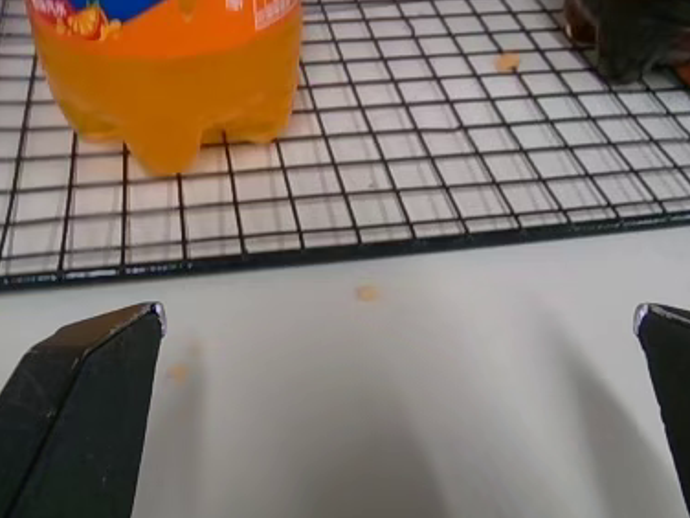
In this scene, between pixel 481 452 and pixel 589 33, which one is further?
pixel 589 33

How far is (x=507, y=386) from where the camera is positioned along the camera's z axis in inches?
5.74

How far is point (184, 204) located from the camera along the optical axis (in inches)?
6.90

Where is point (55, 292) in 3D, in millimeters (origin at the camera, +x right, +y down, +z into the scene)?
(-61, 7, 152)

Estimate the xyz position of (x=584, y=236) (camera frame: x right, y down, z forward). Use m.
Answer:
(0.059, -0.006, 0.180)

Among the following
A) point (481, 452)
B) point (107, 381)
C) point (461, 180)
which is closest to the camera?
point (107, 381)

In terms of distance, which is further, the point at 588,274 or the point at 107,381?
the point at 588,274

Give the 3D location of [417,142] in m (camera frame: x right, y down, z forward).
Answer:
(0.020, -0.032, 0.200)

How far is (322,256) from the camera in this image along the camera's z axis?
0.540 ft

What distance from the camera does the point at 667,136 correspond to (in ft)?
0.698

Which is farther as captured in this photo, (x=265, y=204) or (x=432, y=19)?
(x=432, y=19)

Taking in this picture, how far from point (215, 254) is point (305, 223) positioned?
0.92 inches

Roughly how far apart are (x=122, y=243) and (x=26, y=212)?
0.026 metres

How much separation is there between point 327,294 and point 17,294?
6.5cm

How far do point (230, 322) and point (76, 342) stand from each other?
0.224ft

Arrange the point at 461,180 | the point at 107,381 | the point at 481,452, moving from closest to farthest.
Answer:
the point at 107,381 < the point at 481,452 < the point at 461,180

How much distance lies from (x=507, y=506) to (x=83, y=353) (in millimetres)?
82

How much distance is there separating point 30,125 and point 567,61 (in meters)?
0.166

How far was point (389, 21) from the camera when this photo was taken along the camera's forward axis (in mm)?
251

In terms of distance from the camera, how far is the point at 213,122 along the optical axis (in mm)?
173

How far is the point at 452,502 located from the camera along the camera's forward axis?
0.414 ft

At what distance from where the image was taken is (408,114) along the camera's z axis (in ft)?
0.688

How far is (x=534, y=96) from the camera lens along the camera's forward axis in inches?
8.71
